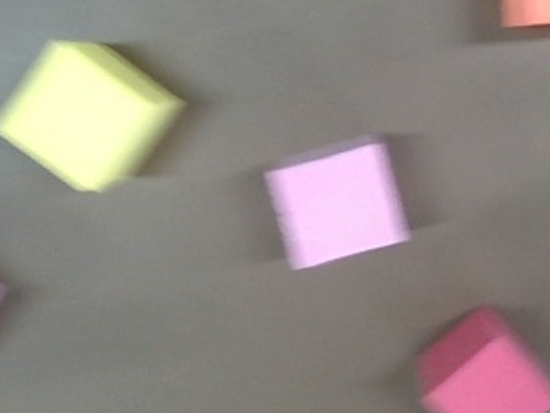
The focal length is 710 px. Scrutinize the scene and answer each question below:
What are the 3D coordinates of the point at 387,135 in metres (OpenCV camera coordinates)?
(0.073, -0.046, 0.454)

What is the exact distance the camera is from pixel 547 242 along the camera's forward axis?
458mm

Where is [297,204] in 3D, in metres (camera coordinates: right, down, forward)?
(0.014, -0.001, 0.408)

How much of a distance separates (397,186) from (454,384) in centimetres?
13.2

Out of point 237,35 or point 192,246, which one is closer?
point 237,35

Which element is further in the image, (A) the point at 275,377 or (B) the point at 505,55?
(A) the point at 275,377

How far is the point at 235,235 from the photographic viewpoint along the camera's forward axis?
47.8 centimetres

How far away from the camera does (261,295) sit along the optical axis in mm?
485

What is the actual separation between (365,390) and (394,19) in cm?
25.4

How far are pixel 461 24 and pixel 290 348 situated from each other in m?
0.245

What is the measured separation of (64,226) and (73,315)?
6.2 cm

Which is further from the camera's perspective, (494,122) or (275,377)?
(275,377)

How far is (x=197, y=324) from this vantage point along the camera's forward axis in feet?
1.621

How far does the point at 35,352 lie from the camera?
510 mm

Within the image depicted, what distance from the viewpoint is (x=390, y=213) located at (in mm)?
404

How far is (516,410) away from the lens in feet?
1.388

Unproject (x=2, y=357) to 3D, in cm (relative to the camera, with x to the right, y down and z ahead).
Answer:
(-18.2, 10.3, 51.3)

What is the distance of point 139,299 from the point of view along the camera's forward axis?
49.4 centimetres

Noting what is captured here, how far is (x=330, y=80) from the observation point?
45.1 centimetres

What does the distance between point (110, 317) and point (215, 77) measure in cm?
17.8

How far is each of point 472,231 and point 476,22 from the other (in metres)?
0.137
